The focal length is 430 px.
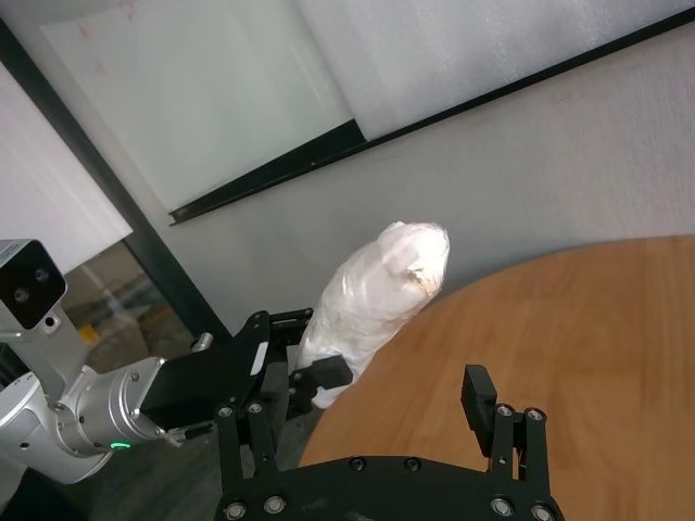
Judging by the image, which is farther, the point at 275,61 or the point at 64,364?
the point at 275,61

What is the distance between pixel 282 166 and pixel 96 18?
76.4 cm

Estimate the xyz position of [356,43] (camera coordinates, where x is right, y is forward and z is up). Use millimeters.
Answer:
(14, 637, 328)

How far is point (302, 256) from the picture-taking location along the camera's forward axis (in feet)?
4.047

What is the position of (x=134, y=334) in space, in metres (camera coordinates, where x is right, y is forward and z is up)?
(-1.956, 3.906, -0.659)

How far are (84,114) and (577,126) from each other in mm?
1981

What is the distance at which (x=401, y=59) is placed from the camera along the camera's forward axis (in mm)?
603

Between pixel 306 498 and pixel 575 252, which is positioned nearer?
pixel 306 498

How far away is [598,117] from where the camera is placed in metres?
0.499

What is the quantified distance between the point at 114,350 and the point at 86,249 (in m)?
2.202

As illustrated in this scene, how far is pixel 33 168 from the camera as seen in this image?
6.146 feet

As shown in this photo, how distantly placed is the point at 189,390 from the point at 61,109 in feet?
7.115

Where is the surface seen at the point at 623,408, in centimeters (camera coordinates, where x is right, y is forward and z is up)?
(23.7, 36.3, -12.5)

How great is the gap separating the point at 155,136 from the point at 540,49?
50.98 inches

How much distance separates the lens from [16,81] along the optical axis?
6.010ft

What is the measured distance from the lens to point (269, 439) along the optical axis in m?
0.127

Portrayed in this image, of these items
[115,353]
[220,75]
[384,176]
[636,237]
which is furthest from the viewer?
[115,353]

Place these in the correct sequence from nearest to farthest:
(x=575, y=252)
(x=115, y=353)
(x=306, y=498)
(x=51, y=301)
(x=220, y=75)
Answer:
(x=306, y=498) < (x=51, y=301) < (x=575, y=252) < (x=220, y=75) < (x=115, y=353)

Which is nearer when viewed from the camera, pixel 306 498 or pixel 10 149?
pixel 306 498

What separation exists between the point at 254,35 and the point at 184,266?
1.637m

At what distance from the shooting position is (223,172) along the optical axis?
49.12 inches

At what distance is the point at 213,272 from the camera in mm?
1947

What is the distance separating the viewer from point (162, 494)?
200.5 centimetres
